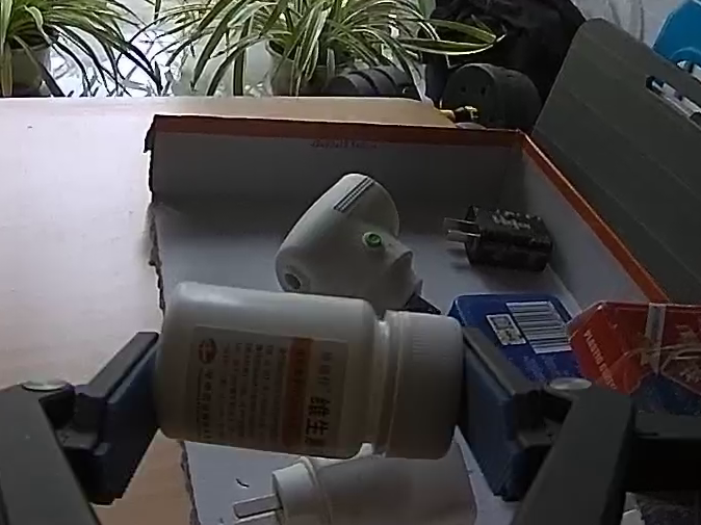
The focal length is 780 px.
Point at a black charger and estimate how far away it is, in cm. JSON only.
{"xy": [501, 237], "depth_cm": 41.3}
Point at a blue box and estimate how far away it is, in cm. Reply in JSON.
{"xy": [517, 320], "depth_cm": 33.1}
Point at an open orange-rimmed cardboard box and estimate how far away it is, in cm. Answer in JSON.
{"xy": [585, 211], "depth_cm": 40.4}
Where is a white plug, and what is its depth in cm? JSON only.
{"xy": [361, 502], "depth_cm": 22.7}
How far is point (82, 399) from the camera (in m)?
0.110
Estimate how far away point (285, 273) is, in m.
0.354
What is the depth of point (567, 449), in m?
0.085
